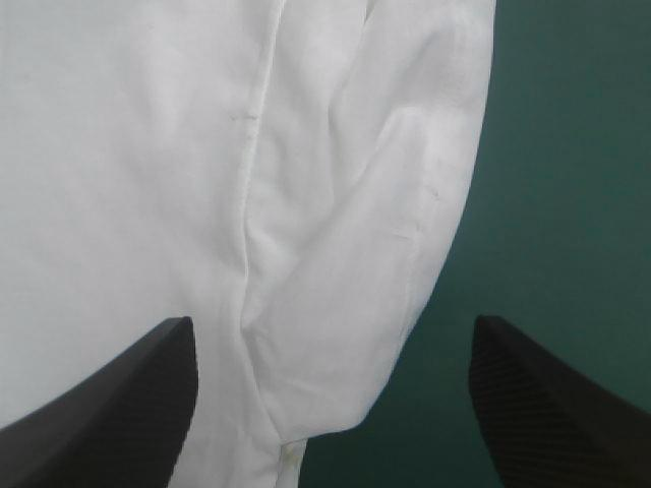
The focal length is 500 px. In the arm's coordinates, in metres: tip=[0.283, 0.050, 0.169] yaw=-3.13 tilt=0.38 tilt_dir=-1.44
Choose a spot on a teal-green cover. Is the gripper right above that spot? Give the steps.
Teal-green cover: at (570, 153)
Going straight down, the gripper lands at: (336, 297)
Gap right in the image ~ 0.097 m
Gap up in the image ~ 0.064 m
Image right, in the arm's axes = (cos(yaw), sin(yaw)) = (cos(-3.13), sin(-3.13)) = (-1.000, -0.012)
Image up, in the arm's axes = (-sin(yaw), cos(yaw)) = (0.012, -1.000)
Move = gap right * image right + gap up * image up = 0.097 * (-1.000, -0.012) + 0.064 * (0.012, -1.000) = (-0.096, -0.065) m
Goal = tip + move = (0.283, 0.050) + (-0.096, -0.065) = (0.187, -0.015) m
Distance to move = sqrt((-0.096)**2 + (-0.065)**2) = 0.116 m
Lined up (within 0.02 m)? 0.116 >= 0.02, so no
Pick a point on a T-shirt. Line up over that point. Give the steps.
T-shirt: at (154, 153)
Going straight down, the gripper lands at: (336, 297)
Gap right in the image ~ -0.079 m
Gap up in the image ~ 0.061 m
Image right, in the arm's axes = (cos(yaw), sin(yaw)) = (cos(-3.13), sin(-3.13)) = (-1.000, -0.012)
Image up, in the arm's axes = (-sin(yaw), cos(yaw)) = (0.012, -1.000)
Move = gap right * image right + gap up * image up = -0.079 * (-1.000, -0.012) + 0.061 * (0.012, -1.000) = (0.080, -0.060) m
Goal = tip + move = (0.283, 0.050) + (0.080, -0.060) = (0.363, -0.010) m
Distance to move = sqrt(0.080**2 + (-0.060)**2) = 0.100 m
Lined up already (within 0.02 m)? 0.100 >= 0.02, so no
